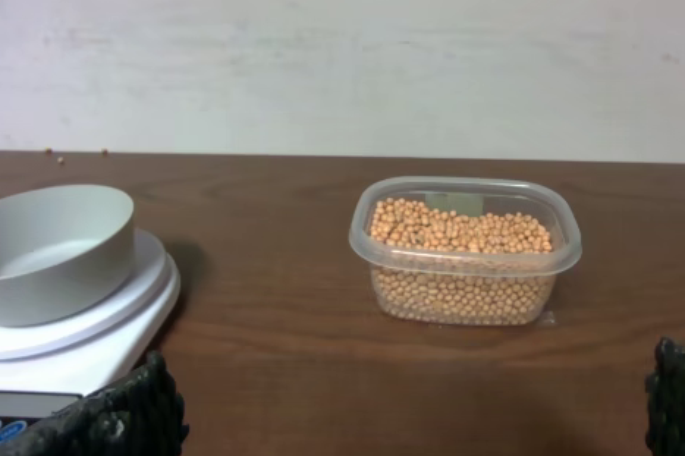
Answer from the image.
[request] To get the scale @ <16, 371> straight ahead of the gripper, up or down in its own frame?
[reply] Down.
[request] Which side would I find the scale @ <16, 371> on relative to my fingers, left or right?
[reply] Left.
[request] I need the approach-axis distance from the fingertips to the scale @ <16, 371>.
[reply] About 15.1 cm.
